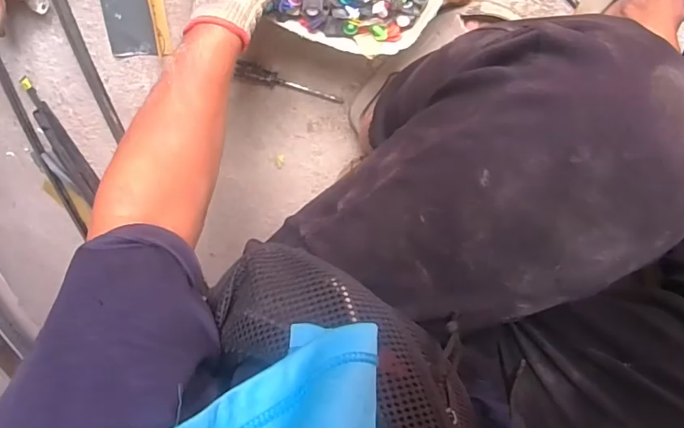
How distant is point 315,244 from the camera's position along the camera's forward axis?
13.74 inches

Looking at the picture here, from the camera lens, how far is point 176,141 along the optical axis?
355mm

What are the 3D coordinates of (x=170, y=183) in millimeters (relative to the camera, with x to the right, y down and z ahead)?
(-126, -21, 349)

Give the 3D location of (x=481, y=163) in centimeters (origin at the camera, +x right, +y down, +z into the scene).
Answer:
(7.1, -2.5, 24.5)

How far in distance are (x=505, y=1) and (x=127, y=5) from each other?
508mm

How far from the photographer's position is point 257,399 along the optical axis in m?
0.176

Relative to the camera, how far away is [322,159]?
2.418ft

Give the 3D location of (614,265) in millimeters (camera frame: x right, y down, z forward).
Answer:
(145, 30, 236)

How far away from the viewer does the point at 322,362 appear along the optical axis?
7.08 inches

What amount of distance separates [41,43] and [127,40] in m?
0.188

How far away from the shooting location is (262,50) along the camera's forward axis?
63.9 centimetres

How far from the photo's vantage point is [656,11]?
438 millimetres

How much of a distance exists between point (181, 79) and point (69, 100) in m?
0.507

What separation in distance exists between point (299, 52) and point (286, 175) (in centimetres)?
20.5

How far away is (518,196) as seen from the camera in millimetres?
233

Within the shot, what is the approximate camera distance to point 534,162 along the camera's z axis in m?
0.227
